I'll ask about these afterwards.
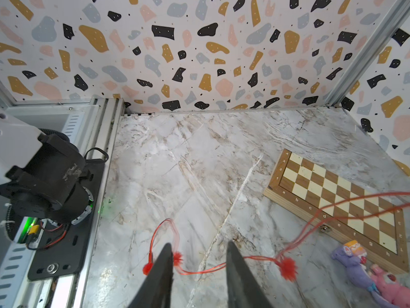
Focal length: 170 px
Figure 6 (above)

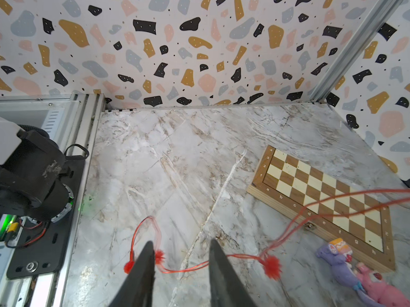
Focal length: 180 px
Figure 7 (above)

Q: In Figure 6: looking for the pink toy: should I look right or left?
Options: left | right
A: right
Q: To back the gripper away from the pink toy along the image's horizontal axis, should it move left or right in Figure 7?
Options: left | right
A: left
